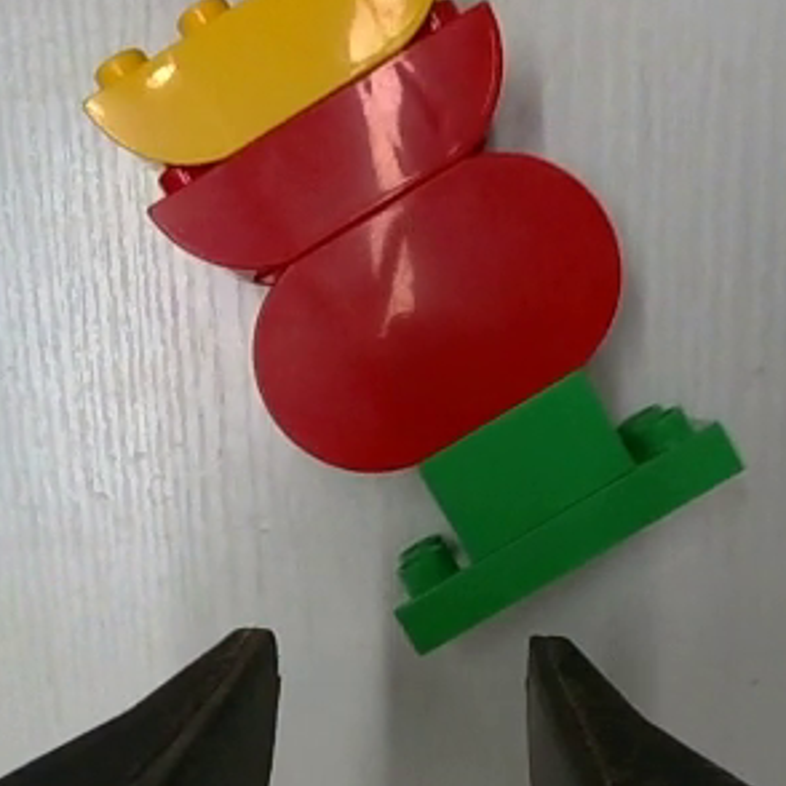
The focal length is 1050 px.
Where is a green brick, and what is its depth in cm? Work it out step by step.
Pixel: (549, 453)
Edge pixels: (445, 514), (608, 417)
Span in pixels = √((608 − 445)² + (514 − 417)²) = 190 px
Actual span ≈ 3.2 cm
Distance = focal length × actual span ÷ span in pixels = 1050 × 3.2 ÷ 190 = 17.7 cm
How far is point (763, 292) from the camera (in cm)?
20.2
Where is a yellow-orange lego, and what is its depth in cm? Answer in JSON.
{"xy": [340, 9], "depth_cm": 16.4}
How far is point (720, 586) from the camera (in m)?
0.210
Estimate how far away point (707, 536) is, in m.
0.209
